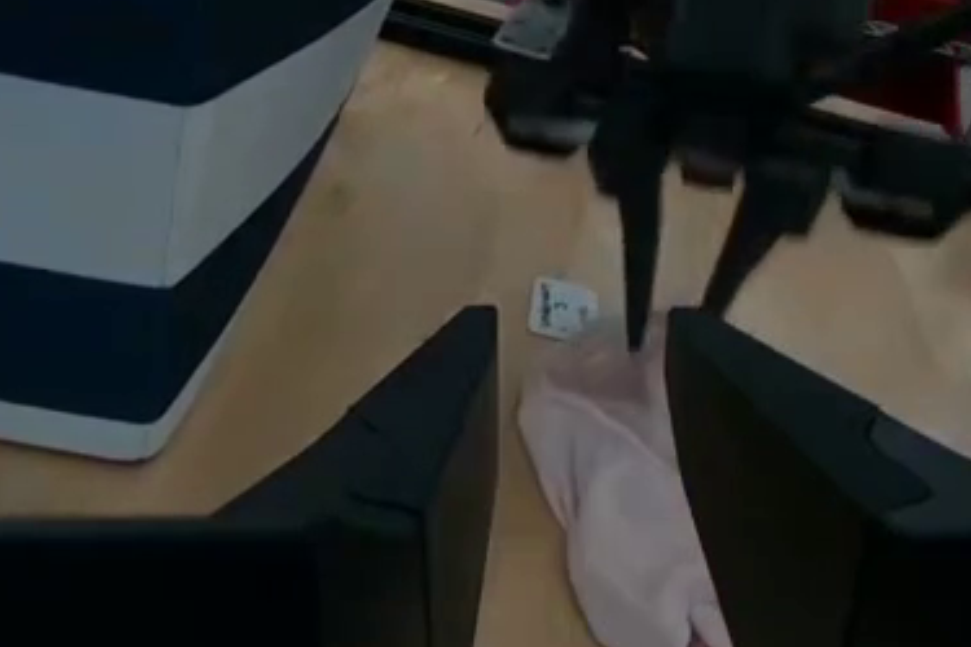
Vertical misalignment, gripper frame, to the cloth at (622, 485): how much and which way? No need to be exact. Write numbers in words.
down seventeen centimetres
How long is a straight line from the fingertips to the small white tag at (563, 306)? No need to be exact. Write numbers in words.
thirty-four centimetres
Along the gripper's pointing direction, would the cloth at (622, 485) lie beyond a 10 centimetres advance? (yes/no)
yes
Is the cloth at (622, 485) positioned to the left or right of the gripper in this frame?
right
